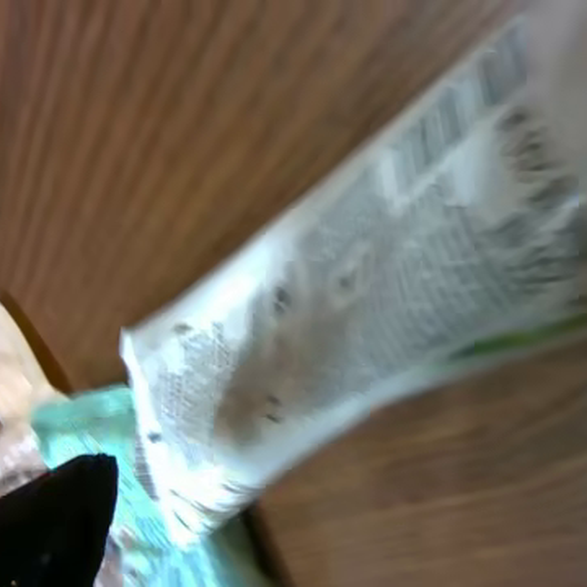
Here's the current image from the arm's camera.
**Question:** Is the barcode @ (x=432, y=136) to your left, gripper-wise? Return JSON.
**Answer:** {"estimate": false}

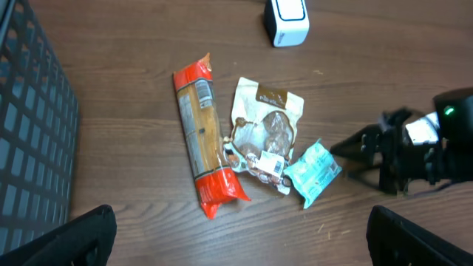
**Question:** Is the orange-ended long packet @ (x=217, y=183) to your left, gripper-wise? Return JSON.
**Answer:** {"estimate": true}

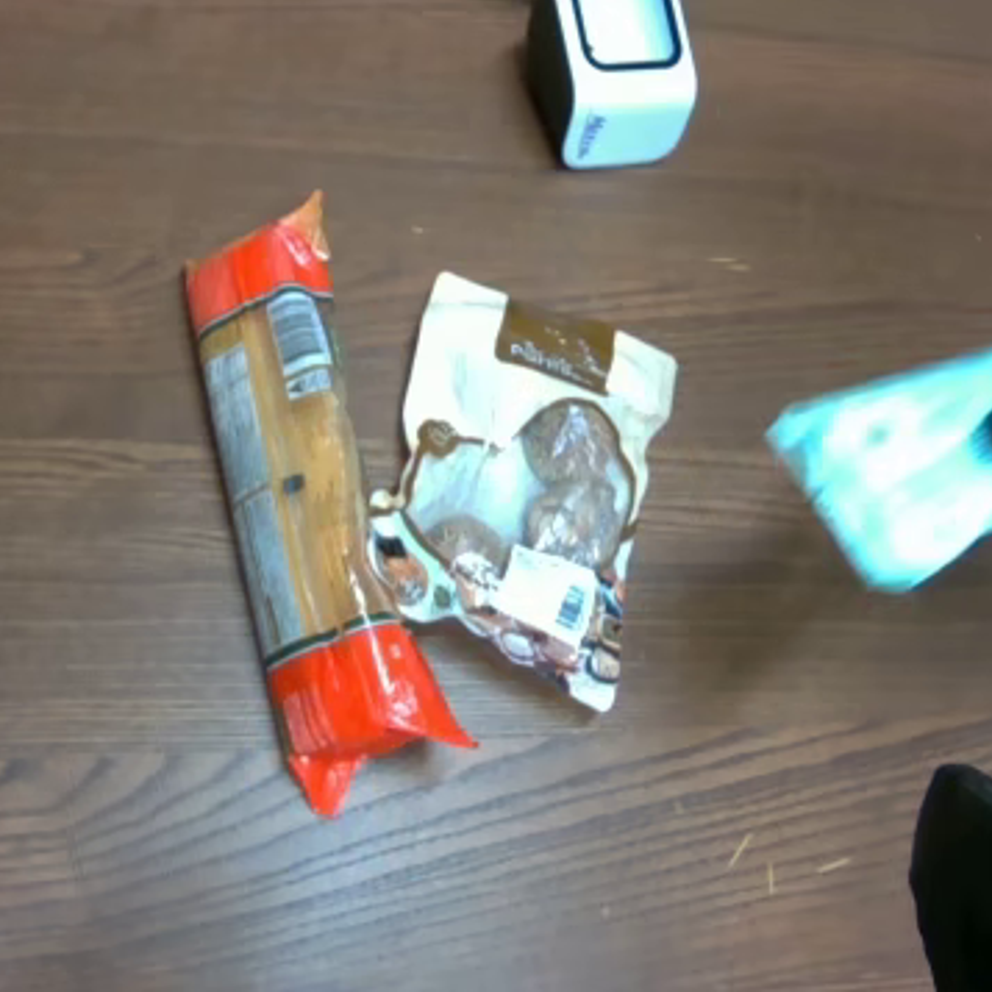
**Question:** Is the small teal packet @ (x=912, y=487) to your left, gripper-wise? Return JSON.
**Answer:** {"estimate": false}

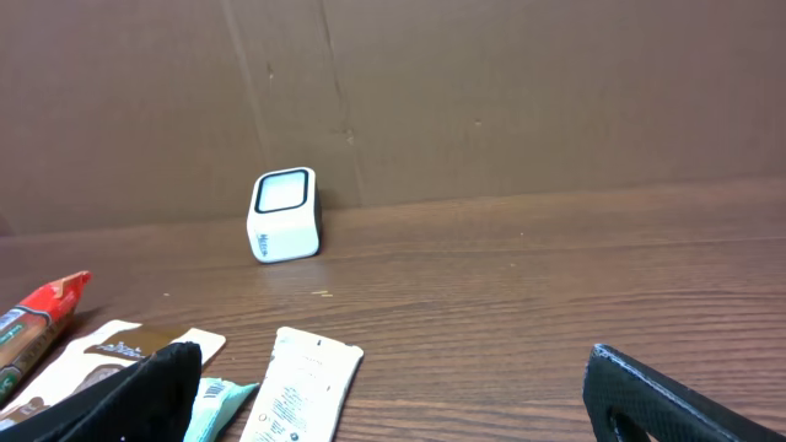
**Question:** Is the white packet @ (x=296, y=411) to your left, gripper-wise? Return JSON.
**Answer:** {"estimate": true}

